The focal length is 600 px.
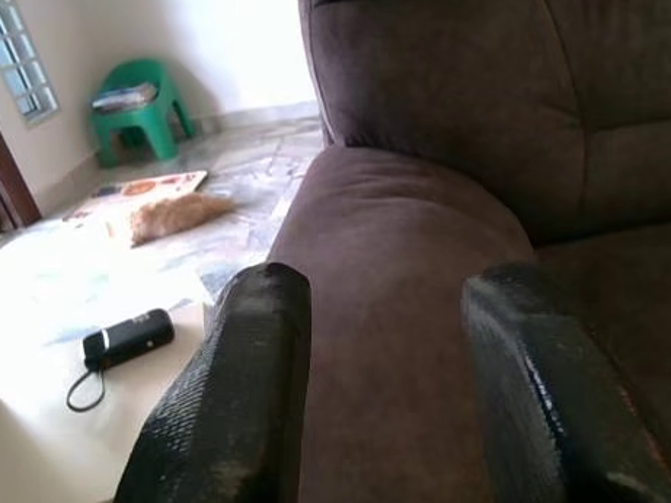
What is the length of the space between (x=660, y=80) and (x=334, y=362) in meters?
0.554

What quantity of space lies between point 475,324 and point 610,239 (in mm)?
684

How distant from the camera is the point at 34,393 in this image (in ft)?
2.664

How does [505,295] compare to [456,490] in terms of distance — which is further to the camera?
[456,490]

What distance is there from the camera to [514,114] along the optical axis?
68.0cm

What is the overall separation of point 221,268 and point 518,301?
1.718 m

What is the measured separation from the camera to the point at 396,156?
713mm

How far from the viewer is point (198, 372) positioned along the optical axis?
67 mm

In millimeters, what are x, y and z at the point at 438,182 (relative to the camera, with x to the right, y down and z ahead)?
(117, -78, 659)

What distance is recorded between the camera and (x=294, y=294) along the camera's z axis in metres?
0.085

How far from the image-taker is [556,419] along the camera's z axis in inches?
2.36

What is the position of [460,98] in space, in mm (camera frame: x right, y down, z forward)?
(147, -180, 683)

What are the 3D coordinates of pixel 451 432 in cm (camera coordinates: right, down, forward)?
(6.3, 9.8, 31.5)

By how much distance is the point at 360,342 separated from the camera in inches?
14.80

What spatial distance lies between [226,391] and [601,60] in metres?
0.725

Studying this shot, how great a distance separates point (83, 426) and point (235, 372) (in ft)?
2.503

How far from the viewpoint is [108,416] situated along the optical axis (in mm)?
742

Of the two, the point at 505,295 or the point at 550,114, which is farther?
the point at 550,114

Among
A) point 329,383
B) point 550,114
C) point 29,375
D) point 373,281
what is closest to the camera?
point 329,383

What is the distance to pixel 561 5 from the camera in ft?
2.203

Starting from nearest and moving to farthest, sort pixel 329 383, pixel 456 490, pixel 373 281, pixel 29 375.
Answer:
pixel 456 490 → pixel 329 383 → pixel 373 281 → pixel 29 375

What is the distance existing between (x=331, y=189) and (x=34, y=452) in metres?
0.480

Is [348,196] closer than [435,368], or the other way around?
[435,368]
